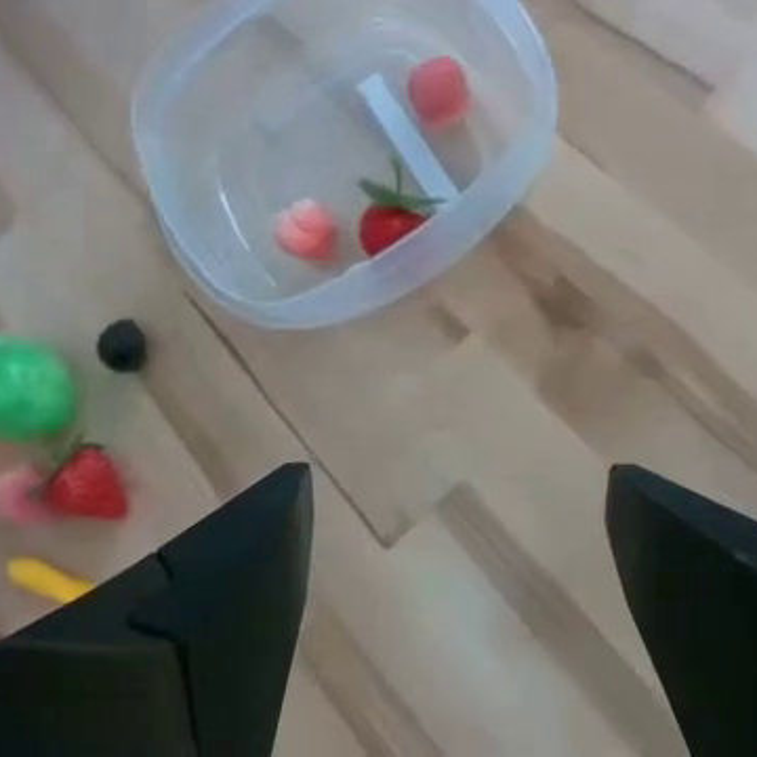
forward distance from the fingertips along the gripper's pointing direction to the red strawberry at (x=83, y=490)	7 inches.
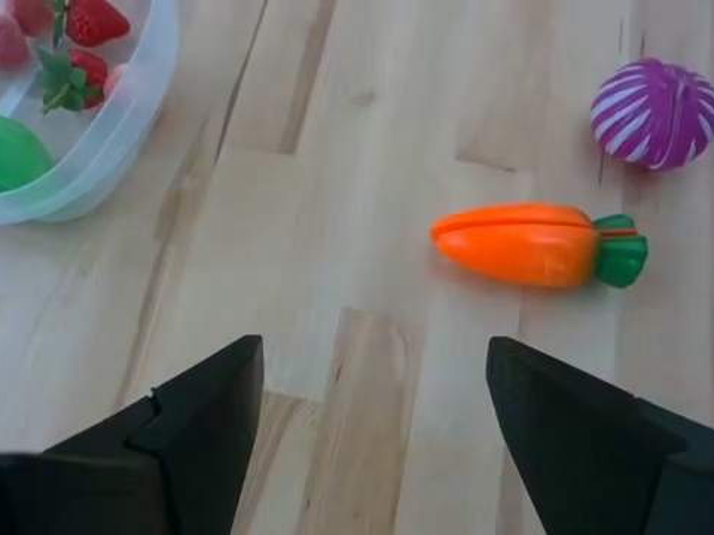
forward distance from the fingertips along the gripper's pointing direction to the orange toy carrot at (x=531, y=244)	4 inches.
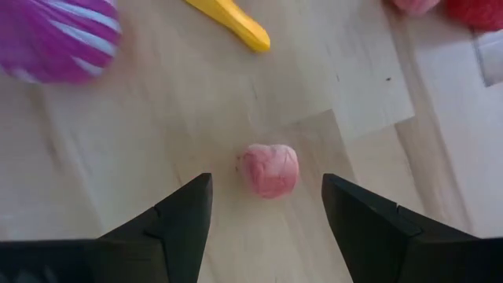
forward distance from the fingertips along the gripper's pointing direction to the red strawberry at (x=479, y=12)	2 inches.
